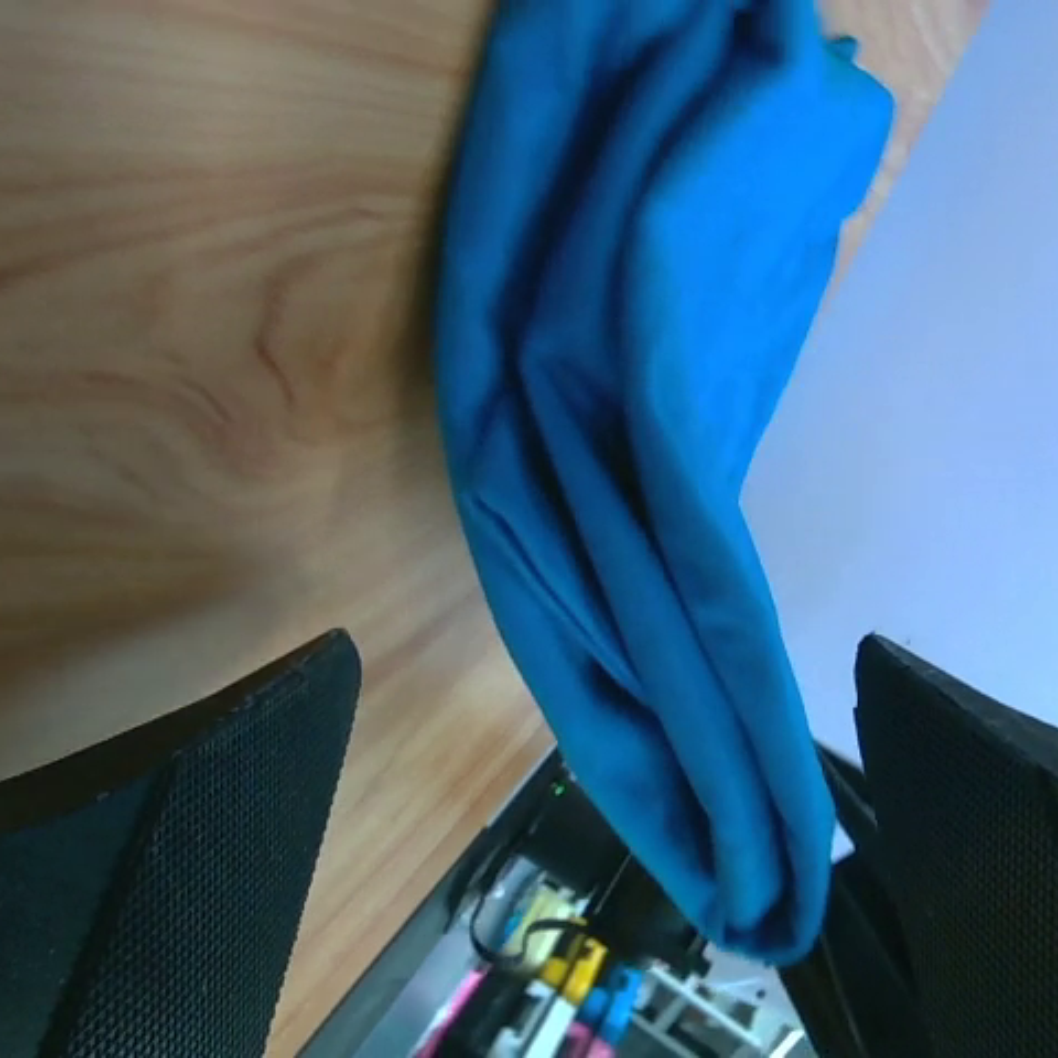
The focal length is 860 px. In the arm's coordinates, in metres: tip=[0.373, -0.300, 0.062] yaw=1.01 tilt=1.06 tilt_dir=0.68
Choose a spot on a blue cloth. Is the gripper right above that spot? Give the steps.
Blue cloth: at (668, 155)
Where the gripper would land: (364, 515)
Offset right in the picture ≈ 0.067 m
Offset up in the picture ≈ 0.042 m
Picture right, in the arm's axes = (cos(yaw), sin(yaw)) = (cos(1.01), sin(1.01)) = (0.532, 0.847)
Picture up, in the arm's axes = (-sin(yaw), cos(yaw)) = (-0.847, 0.532)
Move = offset right · picture right + offset up · picture up = 0.067 · (0.532, 0.847) + 0.042 · (-0.847, 0.532) = (0.000, 0.079) m
Goal = tip + move = (0.373, -0.300) + (0.000, 0.079) = (0.373, -0.221) m
Distance to move = √(0.000² + 0.079²) = 0.079 m
Lined up (within 0.02 m)? 0.079 ≥ 0.02, so no
